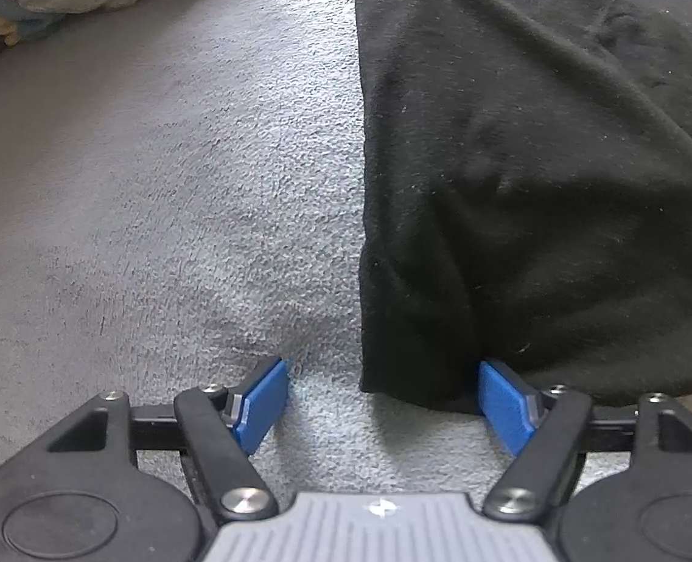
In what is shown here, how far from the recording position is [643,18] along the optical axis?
17.8cm

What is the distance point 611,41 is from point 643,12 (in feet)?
0.148

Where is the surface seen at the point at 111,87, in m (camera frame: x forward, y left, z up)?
(0.211, 0.132, 0.104)

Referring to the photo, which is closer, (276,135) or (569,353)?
(569,353)

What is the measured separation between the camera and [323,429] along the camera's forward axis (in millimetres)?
145

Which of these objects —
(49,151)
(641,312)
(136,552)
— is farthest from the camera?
(49,151)

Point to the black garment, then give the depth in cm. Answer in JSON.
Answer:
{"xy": [589, 162], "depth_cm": 15.2}

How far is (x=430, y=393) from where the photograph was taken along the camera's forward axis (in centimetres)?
14.2

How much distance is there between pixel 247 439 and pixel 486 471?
8.0 centimetres

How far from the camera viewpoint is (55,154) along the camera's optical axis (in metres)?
0.201

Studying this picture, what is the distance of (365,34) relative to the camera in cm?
18.6

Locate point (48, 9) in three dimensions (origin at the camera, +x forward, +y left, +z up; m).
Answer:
(0.219, 0.208, 0.180)

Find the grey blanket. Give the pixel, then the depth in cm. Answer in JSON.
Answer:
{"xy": [132, 210], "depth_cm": 18.2}

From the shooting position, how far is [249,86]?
0.639 ft

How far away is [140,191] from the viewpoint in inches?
7.25

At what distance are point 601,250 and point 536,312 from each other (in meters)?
0.034

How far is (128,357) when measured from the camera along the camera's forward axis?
0.161 m

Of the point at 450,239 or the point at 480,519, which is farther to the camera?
the point at 450,239

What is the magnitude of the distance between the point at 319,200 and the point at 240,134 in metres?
0.050
